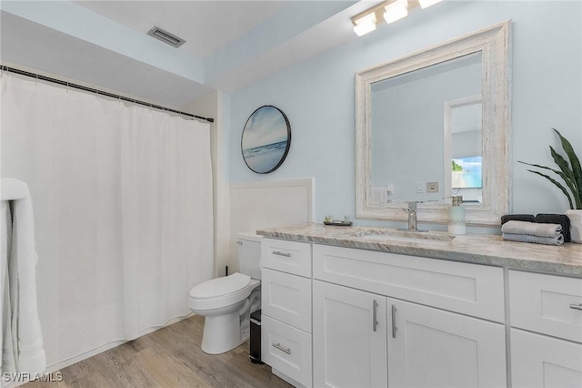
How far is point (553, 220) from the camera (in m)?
1.10
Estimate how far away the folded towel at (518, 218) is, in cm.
119.6
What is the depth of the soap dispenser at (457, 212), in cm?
137.8
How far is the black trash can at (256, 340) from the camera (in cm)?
172.2
